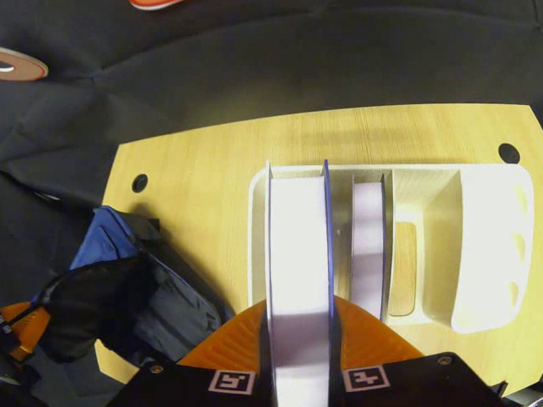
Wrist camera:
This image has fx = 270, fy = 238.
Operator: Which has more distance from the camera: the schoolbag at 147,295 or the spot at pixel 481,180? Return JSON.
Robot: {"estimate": "schoolbag at 147,295"}
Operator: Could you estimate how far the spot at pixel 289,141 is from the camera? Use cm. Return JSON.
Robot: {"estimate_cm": 54.4}
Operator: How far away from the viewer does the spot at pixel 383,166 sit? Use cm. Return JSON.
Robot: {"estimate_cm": 28.3}
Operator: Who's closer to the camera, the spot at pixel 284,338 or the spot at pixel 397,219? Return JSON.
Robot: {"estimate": "spot at pixel 284,338"}
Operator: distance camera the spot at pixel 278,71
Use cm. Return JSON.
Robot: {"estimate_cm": 36.7}
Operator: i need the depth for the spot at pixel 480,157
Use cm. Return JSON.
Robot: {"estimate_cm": 41.1}
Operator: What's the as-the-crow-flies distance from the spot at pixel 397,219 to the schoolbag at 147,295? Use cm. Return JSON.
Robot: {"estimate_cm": 51.6}
